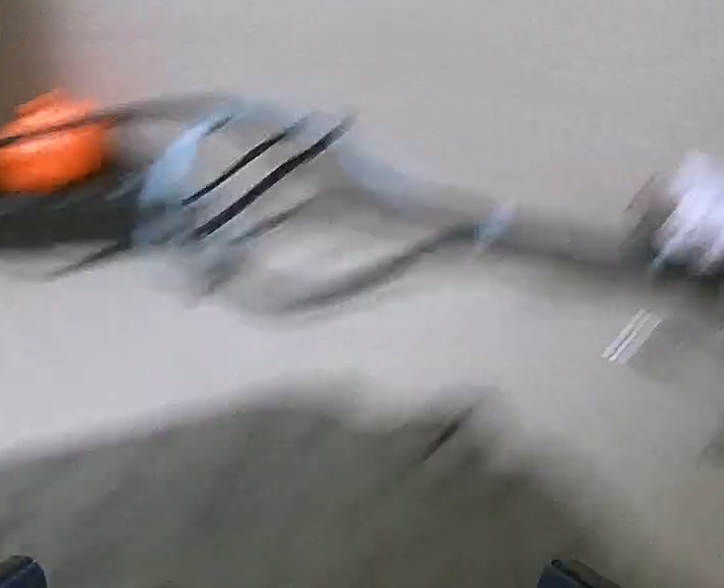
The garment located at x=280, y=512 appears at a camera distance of 24.8 centimeters.
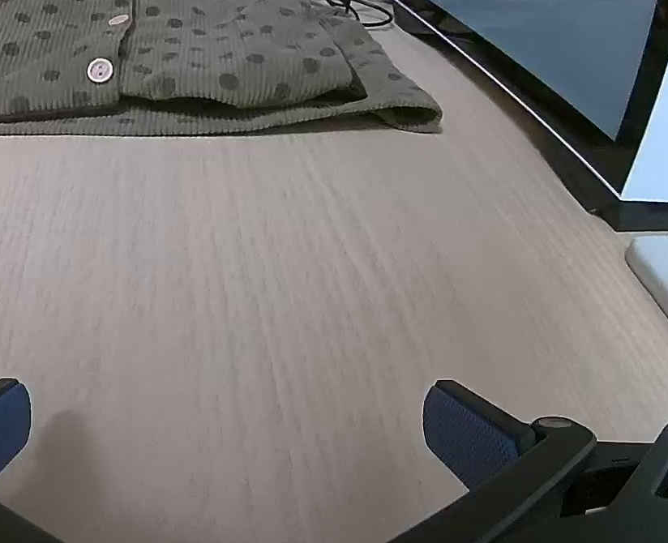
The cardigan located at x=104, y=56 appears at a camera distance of 29.2 centimeters.
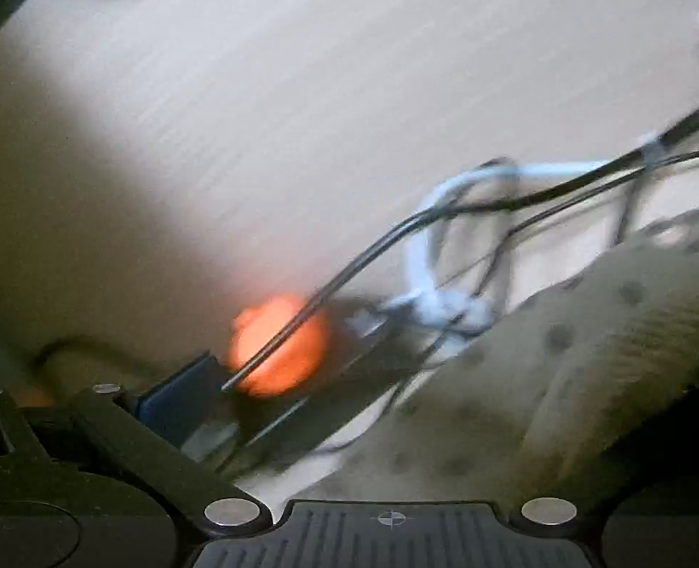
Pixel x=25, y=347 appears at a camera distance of 37.1 centimeters.
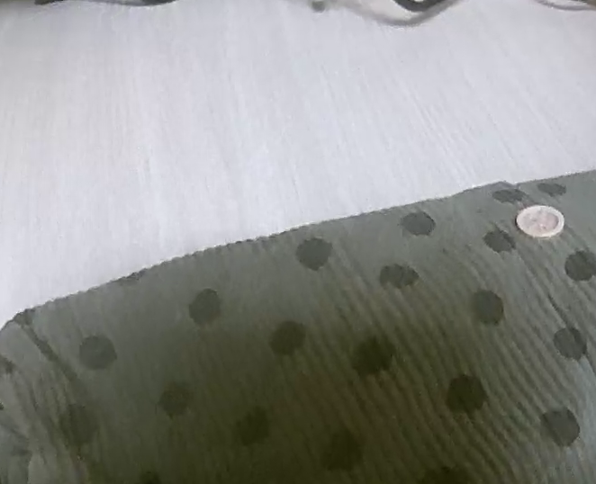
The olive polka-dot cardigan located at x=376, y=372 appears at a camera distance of 14.0 centimeters.
